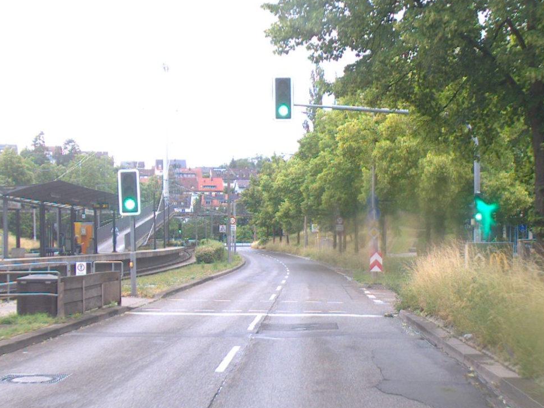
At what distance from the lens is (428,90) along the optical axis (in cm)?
1624

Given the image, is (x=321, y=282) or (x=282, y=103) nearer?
(x=282, y=103)

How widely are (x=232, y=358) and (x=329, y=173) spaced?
152 ft

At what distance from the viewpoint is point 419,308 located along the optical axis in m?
20.1

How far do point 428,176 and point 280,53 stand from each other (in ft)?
73.2

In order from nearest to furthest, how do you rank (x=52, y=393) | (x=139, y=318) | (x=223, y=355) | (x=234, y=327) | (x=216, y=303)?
(x=52, y=393) → (x=223, y=355) → (x=234, y=327) → (x=139, y=318) → (x=216, y=303)

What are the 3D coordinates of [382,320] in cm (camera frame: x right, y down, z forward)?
(254, 253, 2050)

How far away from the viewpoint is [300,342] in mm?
15796

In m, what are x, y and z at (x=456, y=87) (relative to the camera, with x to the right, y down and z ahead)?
(3.41, -2.04, 16.59)

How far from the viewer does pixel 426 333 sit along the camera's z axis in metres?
16.7

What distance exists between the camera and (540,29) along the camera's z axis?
41.5 feet

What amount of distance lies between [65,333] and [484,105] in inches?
328

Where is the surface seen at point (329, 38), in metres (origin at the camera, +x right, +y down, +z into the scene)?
(0.91, -2.51, 14.52)

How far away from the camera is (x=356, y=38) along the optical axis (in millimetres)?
15692

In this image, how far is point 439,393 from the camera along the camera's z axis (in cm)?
993

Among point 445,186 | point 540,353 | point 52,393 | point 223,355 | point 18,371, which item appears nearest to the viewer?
point 540,353

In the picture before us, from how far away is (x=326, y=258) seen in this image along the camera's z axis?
76.6 meters

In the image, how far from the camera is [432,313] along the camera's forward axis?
1823cm

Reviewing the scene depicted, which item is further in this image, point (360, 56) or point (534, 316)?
point (360, 56)

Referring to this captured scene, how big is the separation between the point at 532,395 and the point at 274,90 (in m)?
19.6

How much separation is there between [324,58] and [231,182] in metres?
47.9

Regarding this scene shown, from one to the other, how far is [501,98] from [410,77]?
5.55 ft

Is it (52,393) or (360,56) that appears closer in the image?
(52,393)
